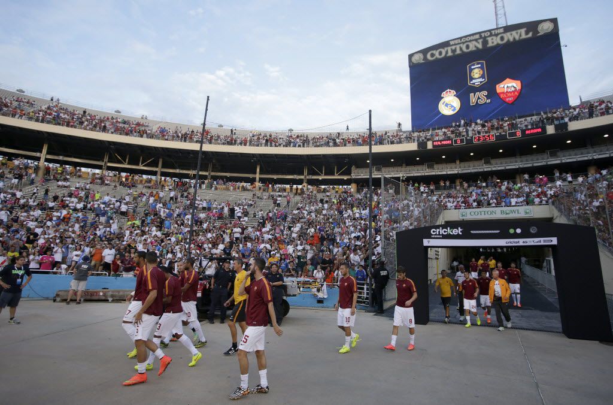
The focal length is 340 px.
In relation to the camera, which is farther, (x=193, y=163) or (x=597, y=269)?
(x=193, y=163)

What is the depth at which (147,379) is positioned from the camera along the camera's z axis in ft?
16.9

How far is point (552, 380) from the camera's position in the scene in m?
5.37

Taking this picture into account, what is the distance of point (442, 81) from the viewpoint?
4059cm

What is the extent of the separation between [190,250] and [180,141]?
25937mm

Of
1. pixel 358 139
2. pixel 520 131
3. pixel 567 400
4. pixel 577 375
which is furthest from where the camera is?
pixel 358 139

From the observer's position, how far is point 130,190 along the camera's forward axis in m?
29.5

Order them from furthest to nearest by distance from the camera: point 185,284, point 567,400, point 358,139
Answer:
point 358,139, point 185,284, point 567,400

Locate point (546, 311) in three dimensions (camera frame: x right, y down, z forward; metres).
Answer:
(8.67, 3.95, 12.23)

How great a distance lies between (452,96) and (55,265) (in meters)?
40.3

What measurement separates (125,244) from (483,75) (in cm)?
3978

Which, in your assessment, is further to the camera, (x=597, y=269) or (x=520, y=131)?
(x=520, y=131)

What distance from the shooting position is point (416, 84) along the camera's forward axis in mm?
42094

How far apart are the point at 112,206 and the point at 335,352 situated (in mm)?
23704

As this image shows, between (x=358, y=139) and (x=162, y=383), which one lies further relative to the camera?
(x=358, y=139)

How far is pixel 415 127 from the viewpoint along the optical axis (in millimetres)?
40375

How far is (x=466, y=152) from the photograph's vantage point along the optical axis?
3606 cm

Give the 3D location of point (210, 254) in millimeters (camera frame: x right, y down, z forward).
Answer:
(-5212, 2809, 18344)

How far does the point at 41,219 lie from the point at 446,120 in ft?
127

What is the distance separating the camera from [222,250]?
735 inches

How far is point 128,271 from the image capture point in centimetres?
1491

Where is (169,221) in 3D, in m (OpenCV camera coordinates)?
(-9.62, 1.33, 23.78)

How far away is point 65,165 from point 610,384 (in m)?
47.4
